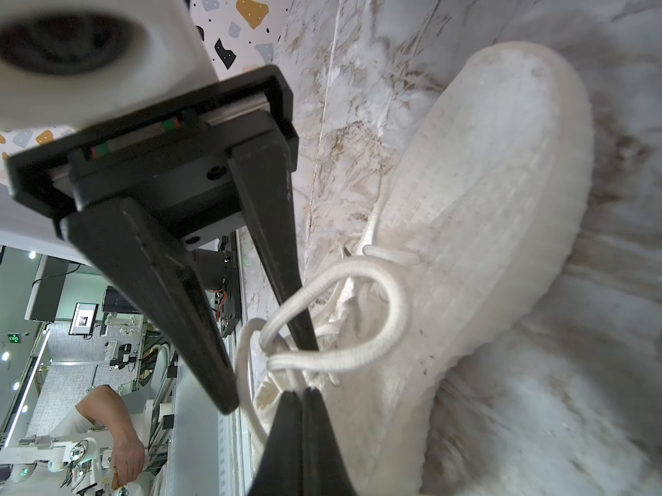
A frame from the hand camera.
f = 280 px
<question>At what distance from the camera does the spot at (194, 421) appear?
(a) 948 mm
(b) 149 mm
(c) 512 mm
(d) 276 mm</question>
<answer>c</answer>
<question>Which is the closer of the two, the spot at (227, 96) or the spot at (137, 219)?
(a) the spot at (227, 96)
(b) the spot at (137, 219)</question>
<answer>b</answer>
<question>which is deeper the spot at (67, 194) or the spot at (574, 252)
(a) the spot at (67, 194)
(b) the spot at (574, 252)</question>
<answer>b</answer>
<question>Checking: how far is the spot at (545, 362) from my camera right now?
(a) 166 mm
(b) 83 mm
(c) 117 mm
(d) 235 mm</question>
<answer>c</answer>
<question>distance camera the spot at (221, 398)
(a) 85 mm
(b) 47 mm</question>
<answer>a</answer>
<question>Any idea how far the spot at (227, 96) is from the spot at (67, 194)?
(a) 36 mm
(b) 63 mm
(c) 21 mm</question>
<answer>b</answer>
